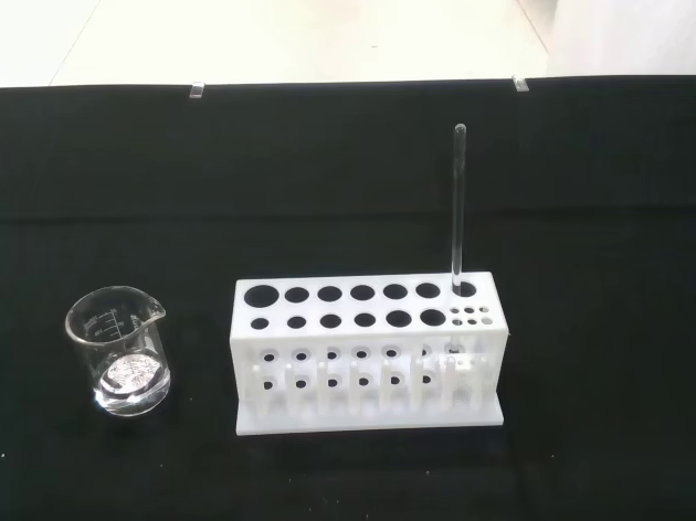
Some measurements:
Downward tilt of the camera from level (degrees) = 42°
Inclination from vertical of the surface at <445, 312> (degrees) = 86°
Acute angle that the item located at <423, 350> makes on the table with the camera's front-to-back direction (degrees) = 88°
